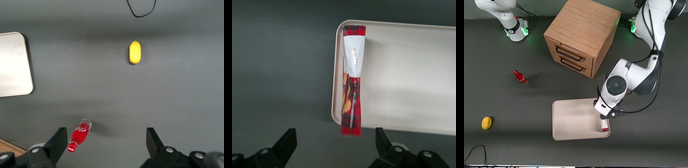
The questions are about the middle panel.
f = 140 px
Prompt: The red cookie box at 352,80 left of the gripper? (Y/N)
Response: N

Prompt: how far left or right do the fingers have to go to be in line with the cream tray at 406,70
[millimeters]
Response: Around 166 mm to the right.

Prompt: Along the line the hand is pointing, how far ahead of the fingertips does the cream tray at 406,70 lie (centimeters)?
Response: Something like 18.3 cm.

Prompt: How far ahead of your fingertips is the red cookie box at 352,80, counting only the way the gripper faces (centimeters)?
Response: Approximately 9.7 cm.

